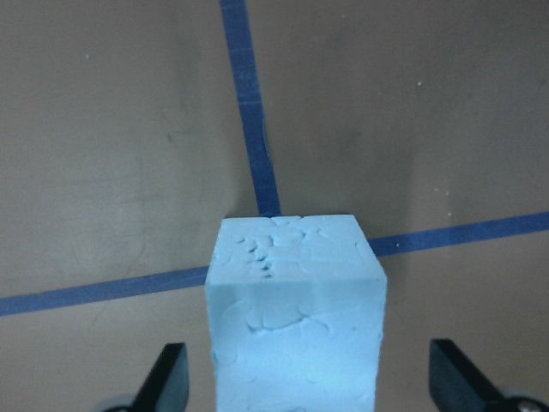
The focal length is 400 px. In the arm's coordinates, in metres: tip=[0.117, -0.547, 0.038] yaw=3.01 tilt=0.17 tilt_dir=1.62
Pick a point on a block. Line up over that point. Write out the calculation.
Block: at (296, 318)
Going straight down, the gripper lands at: (305, 349)
Gap right in the picture: about -0.006 m
Gap up in the picture: about 0.027 m
Picture right, in the arm's axes = (cos(yaw), sin(yaw)) = (cos(3.01), sin(3.01)) = (-0.991, 0.131)
Picture up, in the arm's axes = (-sin(yaw), cos(yaw)) = (-0.131, -0.991)
Move = gap right * picture right + gap up * picture up = -0.006 * (-0.991, 0.131) + 0.027 * (-0.131, -0.991) = (0.002, -0.028) m
New position = tip + move = (0.117, -0.547) + (0.002, -0.028) = (0.119, -0.575) m
Distance to move = sqrt(0.002^2 + (-0.028)^2) = 0.028 m
Lined up already (within 0.02 m)? 0.028 >= 0.02, so no
